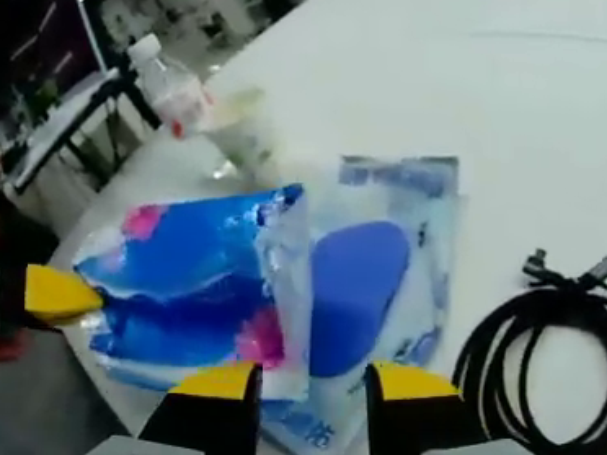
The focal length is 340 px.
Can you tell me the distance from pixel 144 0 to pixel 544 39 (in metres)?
5.359

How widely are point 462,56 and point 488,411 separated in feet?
1.252

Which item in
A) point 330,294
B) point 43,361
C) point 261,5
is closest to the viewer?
point 330,294

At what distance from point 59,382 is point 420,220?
0.401m

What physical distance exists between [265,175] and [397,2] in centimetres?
51.0

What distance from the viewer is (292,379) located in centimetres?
13.7

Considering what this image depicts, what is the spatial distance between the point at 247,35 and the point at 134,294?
4051mm

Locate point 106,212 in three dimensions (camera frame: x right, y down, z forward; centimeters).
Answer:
(-31.0, -1.8, 48.2)

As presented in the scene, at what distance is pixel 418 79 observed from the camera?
0.354m

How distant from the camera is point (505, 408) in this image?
134 mm

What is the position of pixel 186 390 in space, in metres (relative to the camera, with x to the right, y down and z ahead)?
(-0.032, 0.045, 0.083)

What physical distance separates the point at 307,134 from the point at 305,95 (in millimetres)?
98

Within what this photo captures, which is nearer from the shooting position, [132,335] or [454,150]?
[132,335]

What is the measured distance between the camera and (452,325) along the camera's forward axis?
0.182m

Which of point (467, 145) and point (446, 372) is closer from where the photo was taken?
point (446, 372)

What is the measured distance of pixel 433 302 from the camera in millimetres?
191

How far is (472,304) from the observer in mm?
184

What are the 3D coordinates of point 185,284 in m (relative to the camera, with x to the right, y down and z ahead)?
(-0.055, 0.027, 0.154)

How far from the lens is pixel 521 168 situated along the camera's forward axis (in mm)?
223

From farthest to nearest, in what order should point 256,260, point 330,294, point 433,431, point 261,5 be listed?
point 261,5
point 330,294
point 256,260
point 433,431

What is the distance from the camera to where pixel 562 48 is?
11.20 inches

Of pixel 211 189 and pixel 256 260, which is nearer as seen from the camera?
pixel 256 260

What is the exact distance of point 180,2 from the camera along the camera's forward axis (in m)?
3.845
